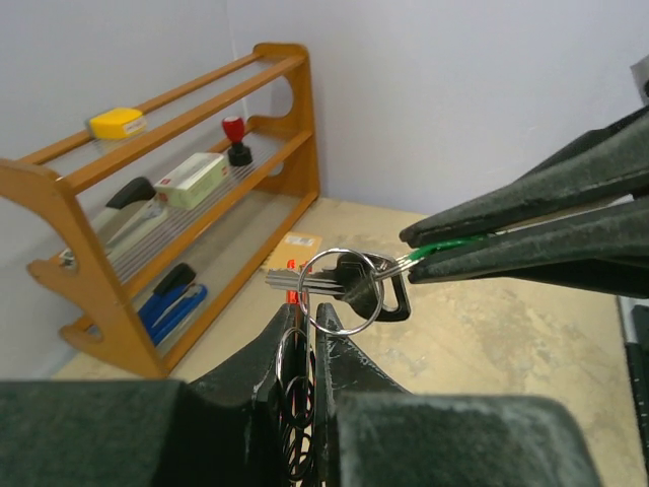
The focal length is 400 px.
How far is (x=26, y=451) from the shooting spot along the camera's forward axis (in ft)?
0.10

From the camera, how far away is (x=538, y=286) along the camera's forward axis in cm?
61.4

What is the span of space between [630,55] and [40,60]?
781 millimetres

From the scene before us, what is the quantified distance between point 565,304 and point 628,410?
0.17 metres

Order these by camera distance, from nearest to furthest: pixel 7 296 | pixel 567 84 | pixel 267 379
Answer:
pixel 267 379 < pixel 7 296 < pixel 567 84

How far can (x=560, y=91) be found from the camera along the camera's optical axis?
1.988 ft

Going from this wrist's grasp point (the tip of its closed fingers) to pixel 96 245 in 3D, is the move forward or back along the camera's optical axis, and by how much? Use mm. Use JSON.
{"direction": "forward", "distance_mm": 223}

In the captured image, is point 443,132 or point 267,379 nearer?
point 267,379

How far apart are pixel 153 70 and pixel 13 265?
1.167ft

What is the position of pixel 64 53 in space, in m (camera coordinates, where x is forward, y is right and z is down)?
(0.503, -0.342, -0.250)

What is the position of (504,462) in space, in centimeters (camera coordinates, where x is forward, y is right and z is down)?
(2.9, 1.3, 1.6)

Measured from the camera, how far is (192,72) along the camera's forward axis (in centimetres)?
70.6

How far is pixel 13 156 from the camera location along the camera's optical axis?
1.558 feet

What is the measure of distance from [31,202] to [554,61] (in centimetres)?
69.6

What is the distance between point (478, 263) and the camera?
85 mm

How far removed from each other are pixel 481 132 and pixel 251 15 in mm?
477

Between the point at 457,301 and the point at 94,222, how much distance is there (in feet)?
1.66

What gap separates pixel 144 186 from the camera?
515 millimetres

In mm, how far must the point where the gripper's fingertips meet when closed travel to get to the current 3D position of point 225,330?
468

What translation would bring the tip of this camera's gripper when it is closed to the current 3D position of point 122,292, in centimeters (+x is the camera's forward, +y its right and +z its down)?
(26.3, -20.9, 2.3)

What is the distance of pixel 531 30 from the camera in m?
0.58

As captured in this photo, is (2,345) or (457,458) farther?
(2,345)

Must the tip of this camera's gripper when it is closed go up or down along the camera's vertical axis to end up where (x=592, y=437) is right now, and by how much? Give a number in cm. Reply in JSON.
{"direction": "down", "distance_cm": 18.5}

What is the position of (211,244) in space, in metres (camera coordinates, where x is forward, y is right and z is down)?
(0.747, -0.224, -0.006)

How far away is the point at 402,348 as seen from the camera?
1.768 feet

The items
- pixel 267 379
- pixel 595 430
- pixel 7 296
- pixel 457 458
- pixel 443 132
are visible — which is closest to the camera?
pixel 457 458
